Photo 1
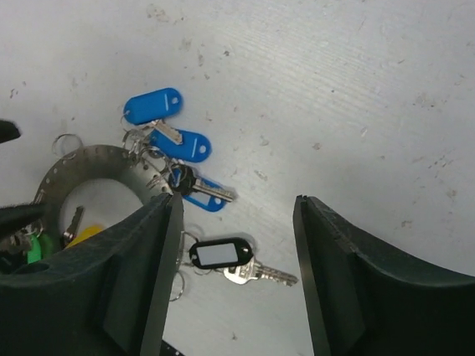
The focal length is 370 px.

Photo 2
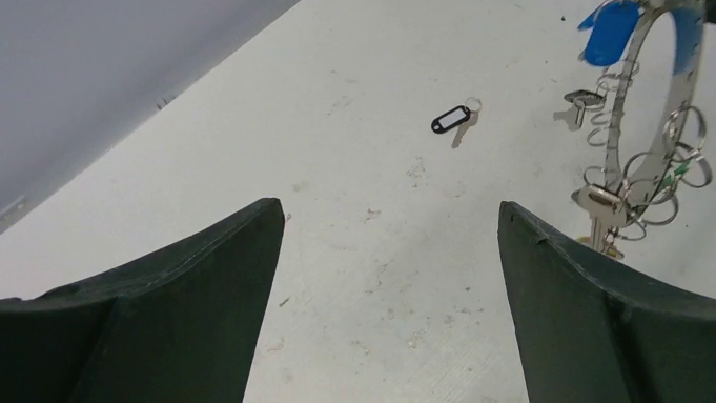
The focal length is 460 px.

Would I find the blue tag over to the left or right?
right
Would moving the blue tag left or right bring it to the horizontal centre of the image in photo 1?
right
